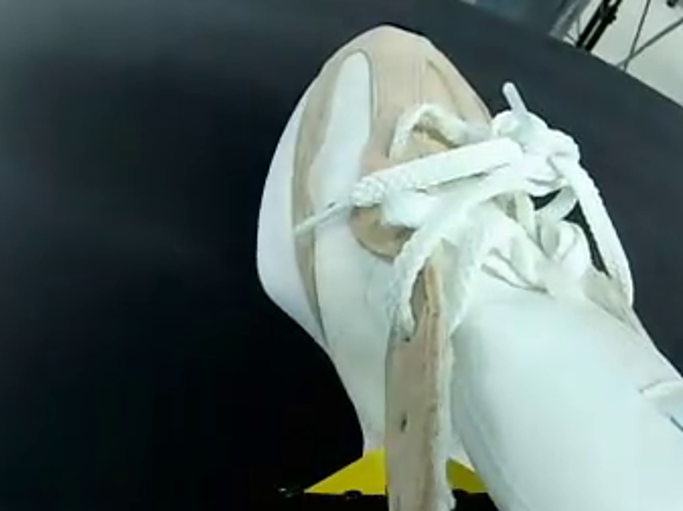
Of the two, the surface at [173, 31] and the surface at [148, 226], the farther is the surface at [173, 31].
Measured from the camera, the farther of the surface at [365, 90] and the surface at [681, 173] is the surface at [681, 173].
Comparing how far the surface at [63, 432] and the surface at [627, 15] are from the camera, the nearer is the surface at [63, 432].
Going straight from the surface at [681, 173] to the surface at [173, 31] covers 20.7 inches.
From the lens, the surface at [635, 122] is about 13.5 inches away.
